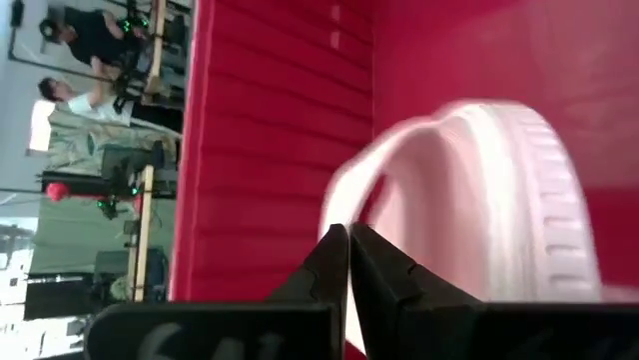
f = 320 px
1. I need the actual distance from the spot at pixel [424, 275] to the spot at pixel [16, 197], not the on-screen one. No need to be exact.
Roughly 411 cm in a straight line.
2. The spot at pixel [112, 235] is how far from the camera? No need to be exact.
Maybe 320 cm.
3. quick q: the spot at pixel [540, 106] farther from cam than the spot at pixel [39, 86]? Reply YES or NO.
NO.
